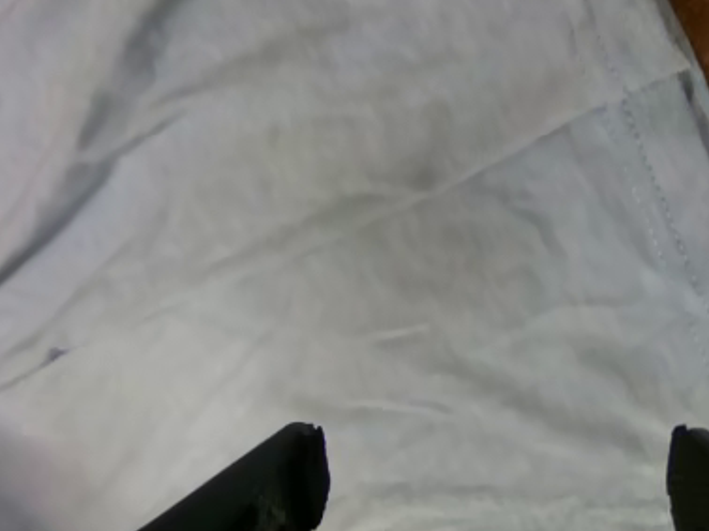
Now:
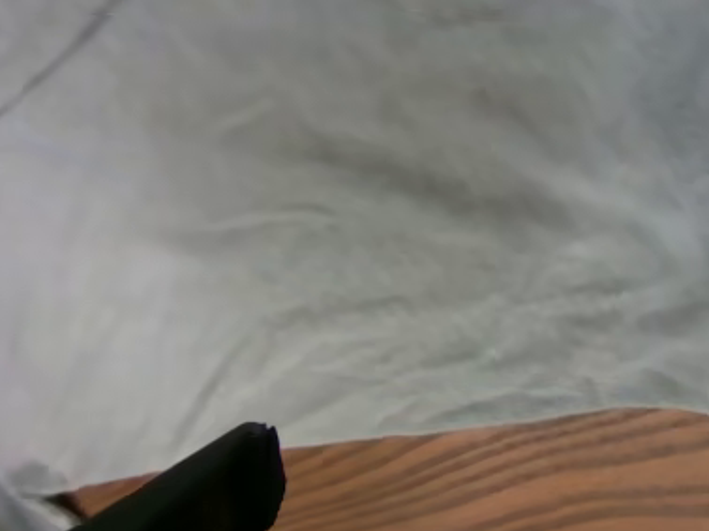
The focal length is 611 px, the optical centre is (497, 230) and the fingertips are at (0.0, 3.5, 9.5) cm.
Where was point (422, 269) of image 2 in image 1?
[516, 467]
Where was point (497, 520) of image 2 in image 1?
out of view
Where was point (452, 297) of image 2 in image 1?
[536, 493]
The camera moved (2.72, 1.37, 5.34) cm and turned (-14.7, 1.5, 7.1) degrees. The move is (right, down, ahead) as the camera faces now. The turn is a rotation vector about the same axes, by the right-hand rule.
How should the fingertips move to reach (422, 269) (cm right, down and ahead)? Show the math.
Same point in image 1: (516, 467)
Lens distortion: small
Corrected for the turn = (516, 467) rotated by (14.7, -1.5, -7.1) degrees = (517, 297)
Disparity in x = 517 − 422 = 95 px
Pixels from centre = 517 − 497 = 20 px
Depth = (focal length × move right − pixels from centre × move ahead) ÷ disparity = (611 × 2.72 − 20 × 5.34) ÷ 95 = (1661.92 − 106.8) ÷ 95 = 1555.12 ÷ 95 = 16.4 cm
Right of the camera = (x − centre x) × depth ÷ focal length = (422 − 497) × 16.4 ÷ 611 = -2.0 cm
Down from the camera = (y − centre y) × depth ÷ focal length = (269 − 230) × 16.4 ÷ 611 = 1.0 cm
From the fingertips = (right, down, depth) − fingertips = (-2.0, 1.0, 16.4) − (0.0, 3.5, 9.5) = (-2.0, -2.5, 6.9) cm
Between the fingers? no
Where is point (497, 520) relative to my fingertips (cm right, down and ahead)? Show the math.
Same point in image 1: out of view, so can't triangulate
Estimated depth ≈ 22.3 cm
Right of the camera = (x − centre x) × depth ÷ focal length = (497 − 497) × 22.3 ÷ 611 = 0.0 cm
Down from the camera = (y − centre y) × depth ÷ focal length = (520 − 230) × 22.3 ÷ 611 = 10.6 cm
From the fingertips = (right, down, depth) − fingertips = (0.0, 10.6, 22.3) − (0.0, 3.5, 9.5) = (0.0, 7.1, 12.8) cm
Between the fingers? no
